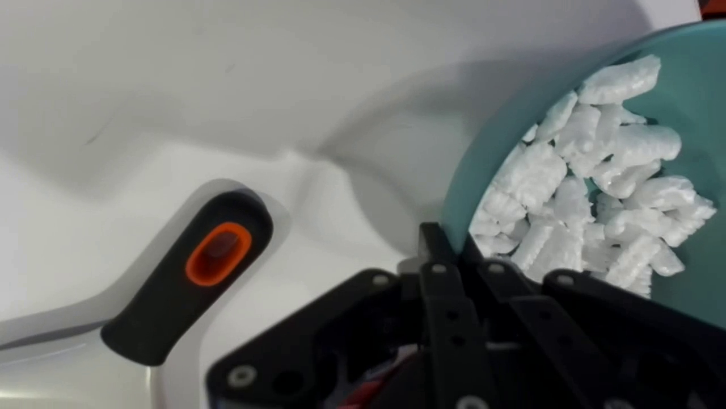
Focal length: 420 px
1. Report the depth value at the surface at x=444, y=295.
11 cm.
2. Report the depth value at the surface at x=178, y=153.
20 cm.
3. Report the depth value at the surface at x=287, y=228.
23 cm.
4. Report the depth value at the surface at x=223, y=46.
19 cm.
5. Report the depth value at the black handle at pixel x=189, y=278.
21 cm.
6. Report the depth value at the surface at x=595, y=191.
22 cm.
